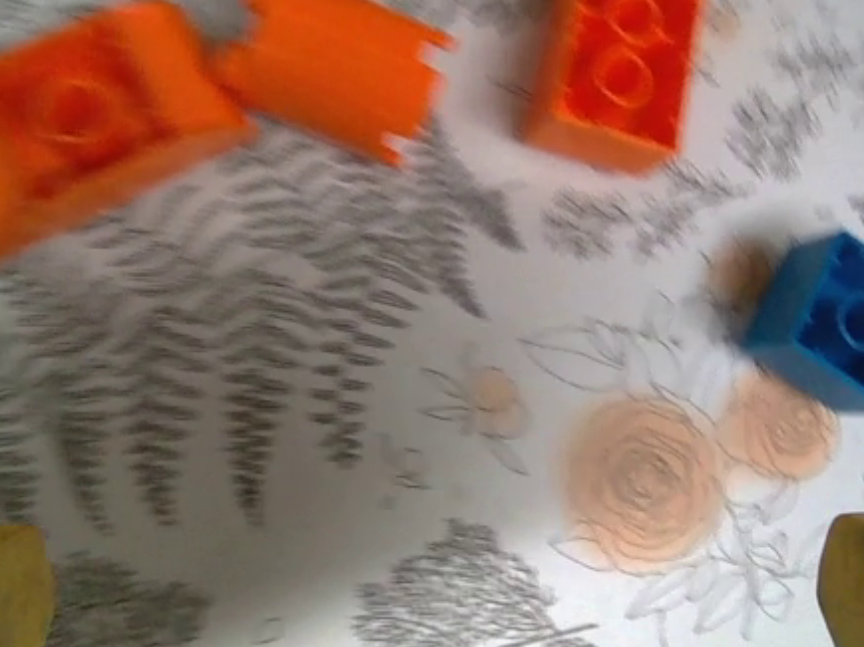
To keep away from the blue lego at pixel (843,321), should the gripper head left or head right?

Left

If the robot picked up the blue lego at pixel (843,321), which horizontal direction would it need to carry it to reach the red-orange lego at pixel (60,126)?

Left

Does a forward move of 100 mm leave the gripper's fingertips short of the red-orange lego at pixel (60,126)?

Nope

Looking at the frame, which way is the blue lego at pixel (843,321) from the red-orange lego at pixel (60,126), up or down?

Down

